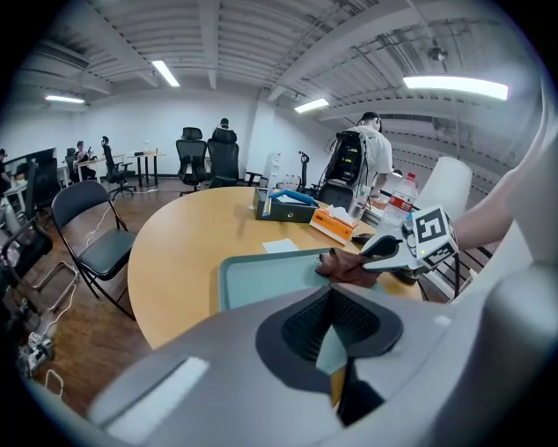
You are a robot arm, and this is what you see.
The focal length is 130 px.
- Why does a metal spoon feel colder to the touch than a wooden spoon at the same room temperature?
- Metal conducts heat away from the hand more quickly than wood does.
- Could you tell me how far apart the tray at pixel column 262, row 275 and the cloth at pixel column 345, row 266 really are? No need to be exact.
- 0.17 m
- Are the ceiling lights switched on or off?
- The ceiling lights are switched on.
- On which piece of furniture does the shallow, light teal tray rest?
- On the round wooden table
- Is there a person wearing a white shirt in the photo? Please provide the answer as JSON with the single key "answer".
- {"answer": "yes"}
